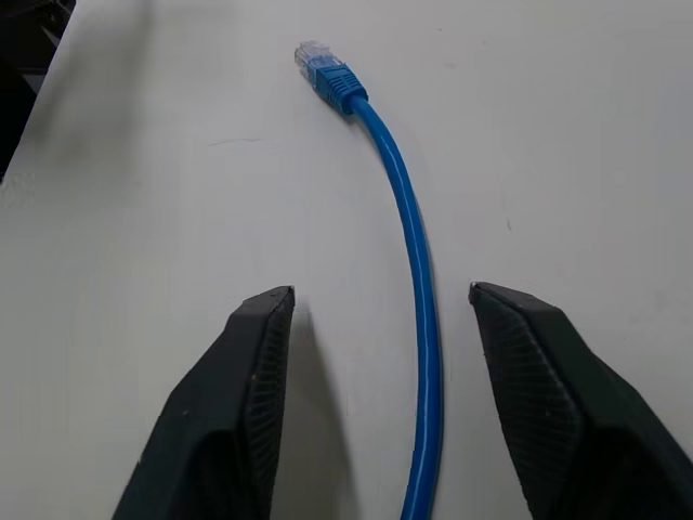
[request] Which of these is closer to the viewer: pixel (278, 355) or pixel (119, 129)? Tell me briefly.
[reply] Pixel (278, 355), I think.
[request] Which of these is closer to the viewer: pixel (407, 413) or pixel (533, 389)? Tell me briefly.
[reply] Pixel (533, 389), I think.
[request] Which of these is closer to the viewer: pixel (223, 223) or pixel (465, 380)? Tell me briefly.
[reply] Pixel (465, 380), I think.
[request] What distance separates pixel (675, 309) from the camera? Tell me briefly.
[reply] Approximately 106 millimetres.
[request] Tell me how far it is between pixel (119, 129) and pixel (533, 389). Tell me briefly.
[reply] Somewhere around 163 millimetres.
